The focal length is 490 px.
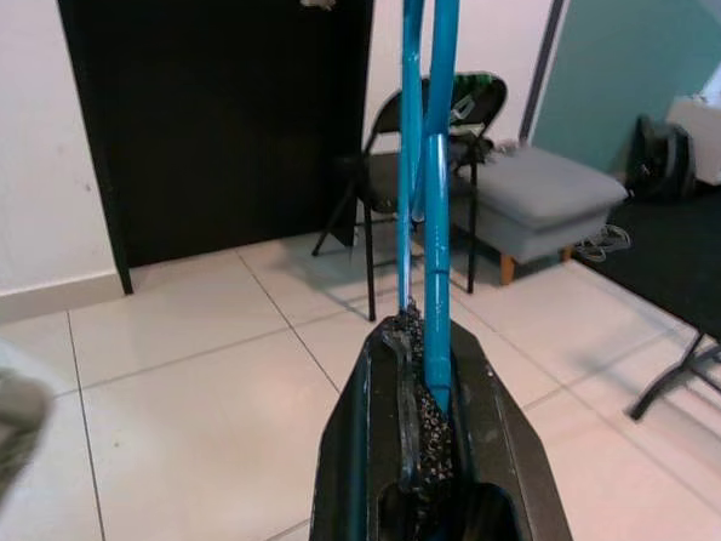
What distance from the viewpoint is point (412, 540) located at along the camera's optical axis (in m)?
0.071

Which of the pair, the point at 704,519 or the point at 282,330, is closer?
the point at 704,519

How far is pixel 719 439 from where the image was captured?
45.44 inches

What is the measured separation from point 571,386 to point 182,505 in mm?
954

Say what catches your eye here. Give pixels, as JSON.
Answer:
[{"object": "grey ottoman", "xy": [547, 194]}]

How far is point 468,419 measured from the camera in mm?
73

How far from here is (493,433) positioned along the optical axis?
0.072 m

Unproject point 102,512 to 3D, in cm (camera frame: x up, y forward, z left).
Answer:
(-44.2, 90.7, 47.2)

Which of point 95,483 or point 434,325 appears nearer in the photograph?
point 434,325

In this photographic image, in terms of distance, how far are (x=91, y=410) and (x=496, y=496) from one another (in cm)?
121.3

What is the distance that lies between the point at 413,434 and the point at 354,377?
0.022m

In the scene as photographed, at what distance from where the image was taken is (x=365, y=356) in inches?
3.37

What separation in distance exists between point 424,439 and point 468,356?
20 mm

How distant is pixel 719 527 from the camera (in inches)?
38.09

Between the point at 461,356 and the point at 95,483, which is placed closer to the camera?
the point at 461,356

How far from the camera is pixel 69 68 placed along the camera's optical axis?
3.689 feet

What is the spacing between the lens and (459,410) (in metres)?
0.075

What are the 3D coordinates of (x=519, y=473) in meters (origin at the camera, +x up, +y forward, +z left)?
(-0.028, 0.067, -0.022)
